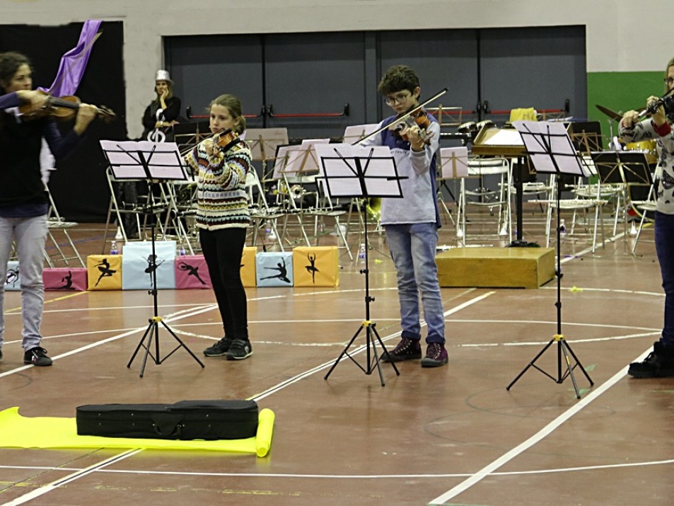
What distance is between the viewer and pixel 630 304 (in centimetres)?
863

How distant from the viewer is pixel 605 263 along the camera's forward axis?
455 inches

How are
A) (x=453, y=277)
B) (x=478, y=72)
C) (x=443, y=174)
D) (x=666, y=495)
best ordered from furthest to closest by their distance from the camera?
(x=478, y=72), (x=443, y=174), (x=453, y=277), (x=666, y=495)

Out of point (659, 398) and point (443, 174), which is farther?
point (443, 174)

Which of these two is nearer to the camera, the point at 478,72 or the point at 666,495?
the point at 666,495

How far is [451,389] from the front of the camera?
5.86 m

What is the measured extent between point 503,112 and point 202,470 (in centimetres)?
1543

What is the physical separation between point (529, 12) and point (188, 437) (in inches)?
590

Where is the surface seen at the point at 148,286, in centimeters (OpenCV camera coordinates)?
(-171, 31, 1045)

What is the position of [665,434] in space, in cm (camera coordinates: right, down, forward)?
(139, 77, 482)

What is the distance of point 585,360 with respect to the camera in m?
6.51

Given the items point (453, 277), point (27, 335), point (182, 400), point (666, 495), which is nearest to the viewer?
point (666, 495)

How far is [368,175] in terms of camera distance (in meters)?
6.12

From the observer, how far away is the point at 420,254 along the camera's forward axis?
6.42m

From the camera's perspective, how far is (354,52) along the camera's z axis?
19498 millimetres

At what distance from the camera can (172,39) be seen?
19807 mm

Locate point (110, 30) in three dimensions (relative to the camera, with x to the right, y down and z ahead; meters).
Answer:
(-3.78, -3.71, 19.20)

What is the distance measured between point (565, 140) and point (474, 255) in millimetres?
3833

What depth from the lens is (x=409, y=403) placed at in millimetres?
5554

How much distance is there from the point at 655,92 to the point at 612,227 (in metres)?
4.18

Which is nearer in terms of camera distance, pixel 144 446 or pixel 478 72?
pixel 144 446

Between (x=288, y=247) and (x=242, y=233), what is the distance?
713 cm

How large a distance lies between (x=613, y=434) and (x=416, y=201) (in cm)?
199
